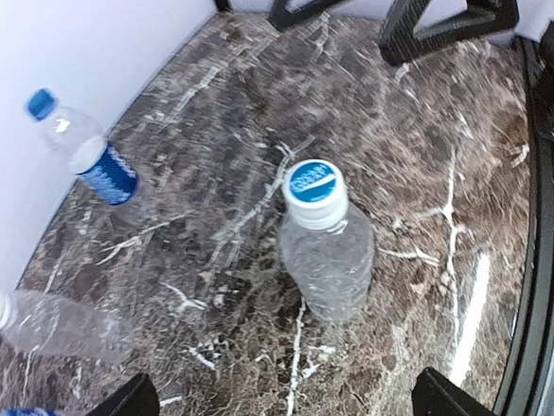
Printing this photo line by line beginning at the top, would the unlabelled bottle at (42, 323) start printing earlier than the white cap at (315, 192)?
no
Horizontally speaking, is the white cap at (315, 192) between the unlabelled bottle at (42, 323) and the right edge of the image?
yes
In the camera image, which one lacks the other on its left side: the white cap at (315, 192) or the unlabelled bottle at (42, 323)?
the unlabelled bottle
